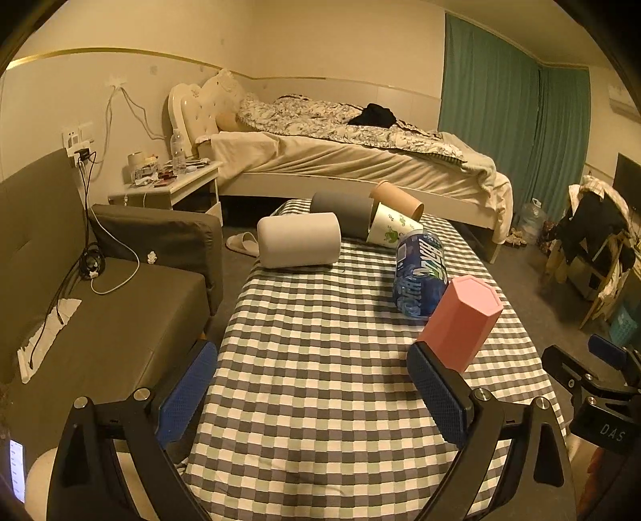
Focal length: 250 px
### Find a brown paper cup. Give the pixel, then the depth in mm.
(397, 198), 406 mm

### Point to a grey cup, then give the depth in mm.
(341, 209), 383 mm

### Given the pink hexagonal cup and the surface at (347, 388), return the one closer to the camera. Reply in plain English.
Of the pink hexagonal cup and the surface at (347, 388), the shallower in depth is the pink hexagonal cup.

### Need depth of the surface at (168, 90) from the camera. Answer in mm. Reply in plain English.
From where the picture was taken, the surface at (168, 90) is about 929 mm away.

### I need the actual distance from the surface at (451, 358) to the bed at (353, 152), not the on-screen one. Answer in mm. Reply in plain English.
Taking depth into account, the surface at (451, 358) and the bed at (353, 152) are 1196 mm apart.

